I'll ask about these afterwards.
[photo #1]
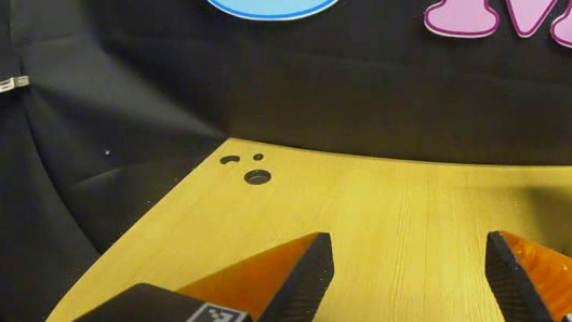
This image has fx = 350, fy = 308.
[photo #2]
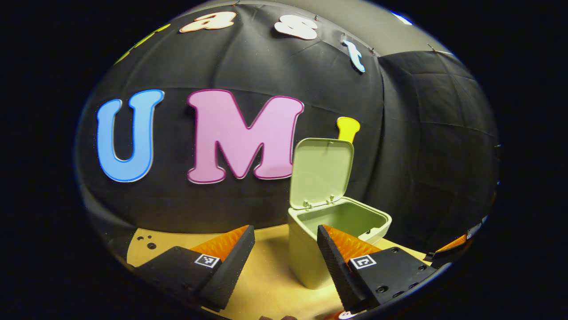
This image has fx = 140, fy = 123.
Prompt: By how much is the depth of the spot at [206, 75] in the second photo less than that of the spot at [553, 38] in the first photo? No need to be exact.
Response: 95 millimeters

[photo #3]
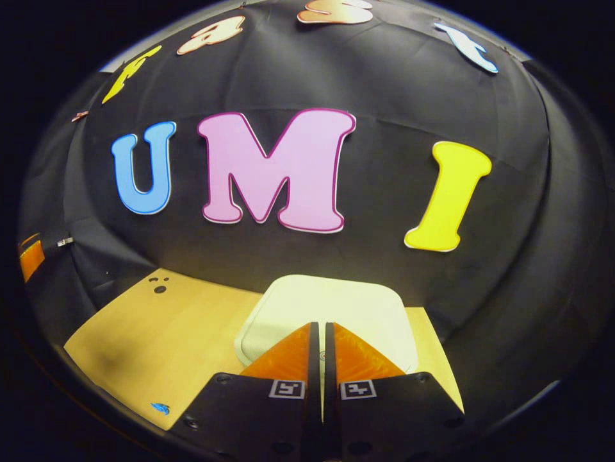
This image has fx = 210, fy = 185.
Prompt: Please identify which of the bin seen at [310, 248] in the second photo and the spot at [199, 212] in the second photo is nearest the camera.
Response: The bin seen at [310, 248] in the second photo

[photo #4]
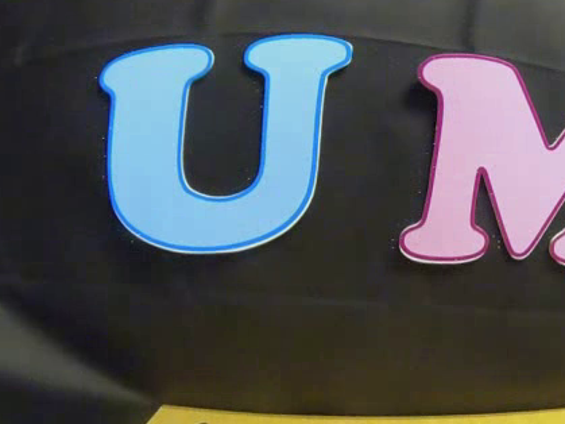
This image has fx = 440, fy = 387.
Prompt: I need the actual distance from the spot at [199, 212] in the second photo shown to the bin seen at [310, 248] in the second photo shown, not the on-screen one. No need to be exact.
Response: 382 millimeters

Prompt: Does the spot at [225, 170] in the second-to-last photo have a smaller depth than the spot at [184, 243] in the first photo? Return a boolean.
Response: True

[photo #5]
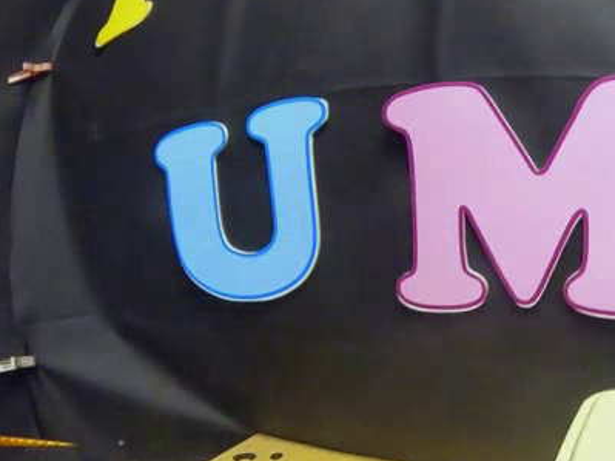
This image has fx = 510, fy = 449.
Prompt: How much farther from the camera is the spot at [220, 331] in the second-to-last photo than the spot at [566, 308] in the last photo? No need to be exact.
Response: 118 millimeters

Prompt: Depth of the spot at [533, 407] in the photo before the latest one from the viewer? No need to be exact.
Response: 542 millimeters

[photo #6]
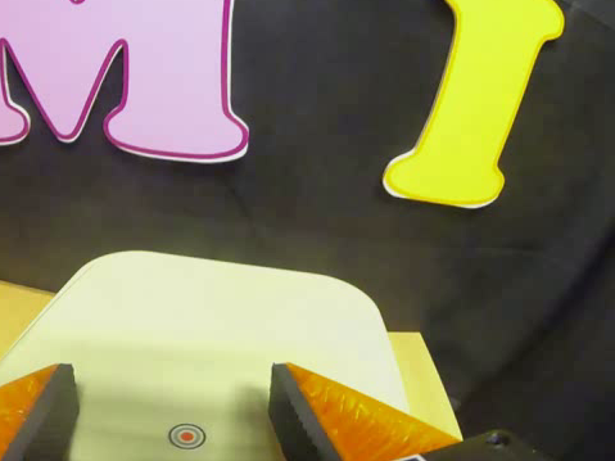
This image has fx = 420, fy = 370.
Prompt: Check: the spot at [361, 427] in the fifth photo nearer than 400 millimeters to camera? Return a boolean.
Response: False

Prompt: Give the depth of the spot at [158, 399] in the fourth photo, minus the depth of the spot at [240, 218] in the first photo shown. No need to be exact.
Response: 101 millimeters

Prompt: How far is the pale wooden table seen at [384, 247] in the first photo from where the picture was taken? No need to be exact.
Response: 492 millimeters

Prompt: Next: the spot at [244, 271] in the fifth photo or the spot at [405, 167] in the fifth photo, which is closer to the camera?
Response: The spot at [405, 167] in the fifth photo

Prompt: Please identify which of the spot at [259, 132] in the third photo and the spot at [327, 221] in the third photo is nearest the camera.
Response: The spot at [259, 132] in the third photo

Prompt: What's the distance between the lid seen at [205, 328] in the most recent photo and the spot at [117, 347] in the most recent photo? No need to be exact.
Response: 51 millimeters

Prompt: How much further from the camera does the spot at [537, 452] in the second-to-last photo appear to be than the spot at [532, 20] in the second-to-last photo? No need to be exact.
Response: 102 millimeters

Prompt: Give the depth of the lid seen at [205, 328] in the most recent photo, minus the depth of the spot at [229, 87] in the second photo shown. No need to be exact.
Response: -106 millimeters

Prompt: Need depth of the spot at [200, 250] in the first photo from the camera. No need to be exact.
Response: 528 millimeters

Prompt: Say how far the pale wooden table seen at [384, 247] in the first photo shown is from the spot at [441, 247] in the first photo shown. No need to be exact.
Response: 85 millimeters

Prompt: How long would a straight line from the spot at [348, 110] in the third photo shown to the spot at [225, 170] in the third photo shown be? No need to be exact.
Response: 300 millimeters

